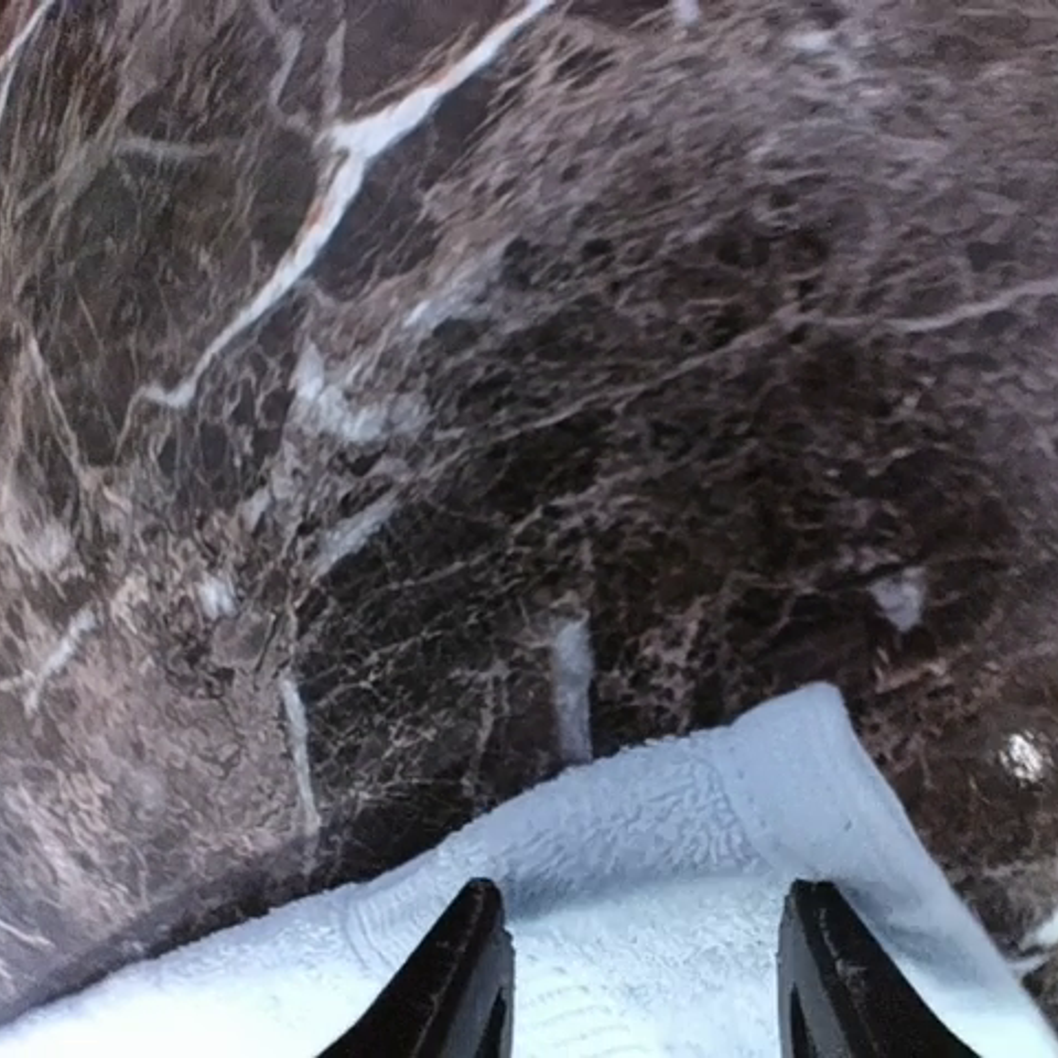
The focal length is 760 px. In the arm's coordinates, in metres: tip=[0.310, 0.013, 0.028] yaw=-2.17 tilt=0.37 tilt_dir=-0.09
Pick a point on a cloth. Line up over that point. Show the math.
Cloth: pixel (646, 869)
Spot straight below the gripper: (656, 882)
Error right in the picture ≈ -0.002 m
Error up in the picture ≈ 0.002 m
Picture right, in the arm's axes = (cos(yaw), sin(yaw)) = (cos(-2.17), sin(-2.17)) = (-0.564, -0.826)
Picture up, in the arm's axes = (-sin(yaw), cos(yaw)) = (0.826, -0.564)
Move = error right × picture right + error up × picture up = -0.002 × (-0.564, -0.826) + 0.002 × (0.826, -0.564) = (0.003, 0.001) m
Goal = tip + move = (0.310, 0.013) + (0.003, 0.001) = (0.313, 0.014) m
Distance to move = √(0.003² + 0.001²) = 0.003 m
Already lined up (within 0.02 m)? 0.003 < 0.02, so yes
